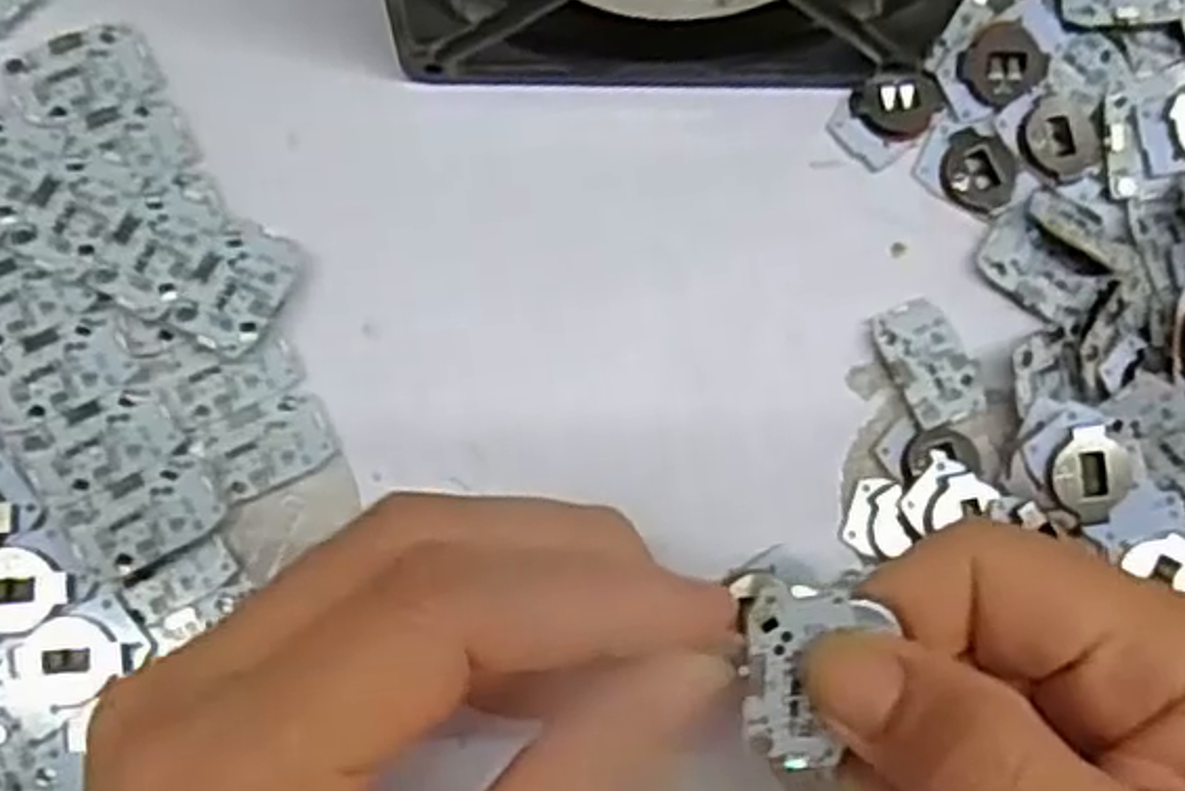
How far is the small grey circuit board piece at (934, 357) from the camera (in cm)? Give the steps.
Opposite edges: (897, 307), (963, 425)
Physical span ≈ 3.1 cm
Span in the image = sqrt((963 - 897)^2 + (425 - 307)^2) = 135 px
Focal length ≈ 1230 px
Distance from the camera = focal length * physical span / span in the image = 1230 * 3.1 / 135 = 28.2 cm
